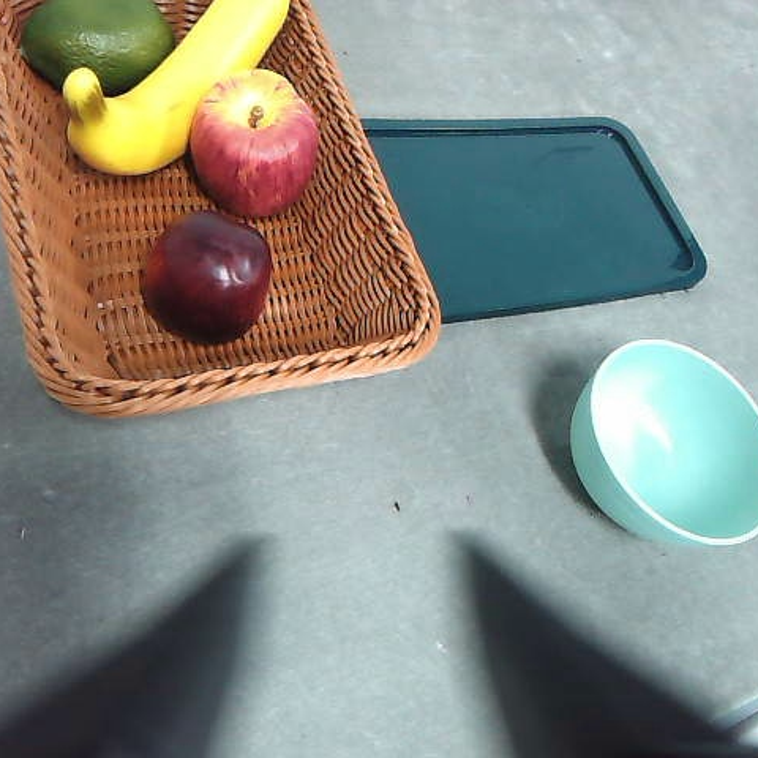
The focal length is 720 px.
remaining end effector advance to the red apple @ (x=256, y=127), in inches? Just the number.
11
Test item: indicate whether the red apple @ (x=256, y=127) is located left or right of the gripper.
left
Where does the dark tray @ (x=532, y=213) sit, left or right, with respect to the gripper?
right
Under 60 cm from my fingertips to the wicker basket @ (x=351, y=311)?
yep
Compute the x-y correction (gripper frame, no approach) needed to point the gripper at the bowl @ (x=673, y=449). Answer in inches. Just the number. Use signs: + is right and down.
(8, 5)
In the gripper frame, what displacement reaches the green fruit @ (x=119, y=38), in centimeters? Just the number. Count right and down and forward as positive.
(-13, -11, 33)
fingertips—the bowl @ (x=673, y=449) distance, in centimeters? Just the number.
39
